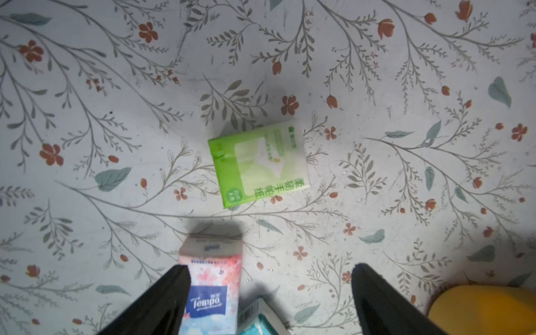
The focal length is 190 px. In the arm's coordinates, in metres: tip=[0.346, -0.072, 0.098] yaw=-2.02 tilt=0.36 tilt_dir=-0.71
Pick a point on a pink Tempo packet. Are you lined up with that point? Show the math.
Pink Tempo packet: pixel (210, 286)
Going straight down, the gripper lands at: (258, 212)
Offset right in the picture ≈ -0.042 m
Offset up in the picture ≈ -0.048 m
Picture right, in the arm's axes = (cos(yaw), sin(yaw)) = (cos(-2.02), sin(-2.02)) = (-0.434, -0.901)
Picture up, in the arm's axes = (-sin(yaw), cos(yaw)) = (0.901, -0.434)
Move = offset right × picture right + offset up × picture up = -0.042 × (-0.434, -0.901) + (-0.048) × (0.901, -0.434) = (-0.025, 0.059) m
Target = tip + move = (0.346, -0.072) + (-0.025, 0.059) = (0.321, -0.013) m
Distance to move = √((-0.025)² + 0.059²) = 0.064 m
Lined up (within 0.02 m)? 0.064 ≥ 0.02, so no
